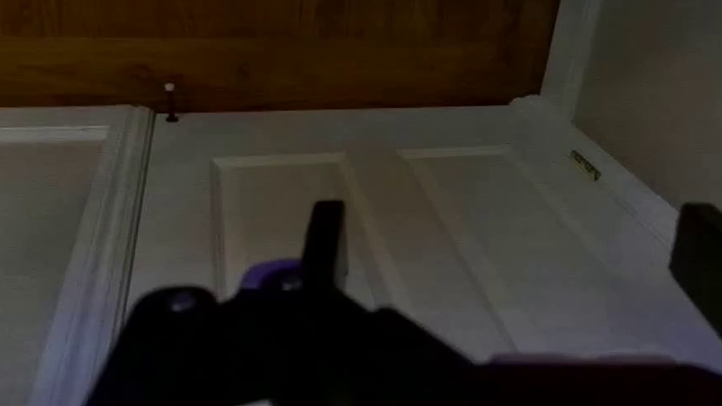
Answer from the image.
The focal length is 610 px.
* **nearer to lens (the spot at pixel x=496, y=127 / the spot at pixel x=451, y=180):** the spot at pixel x=451, y=180
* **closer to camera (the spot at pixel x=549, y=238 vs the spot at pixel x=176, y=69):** the spot at pixel x=549, y=238
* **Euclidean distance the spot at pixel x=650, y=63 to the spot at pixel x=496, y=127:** 358 mm
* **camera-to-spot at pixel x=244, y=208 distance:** 998 mm
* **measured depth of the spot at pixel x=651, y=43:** 1092 mm
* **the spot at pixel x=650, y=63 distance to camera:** 1097 mm
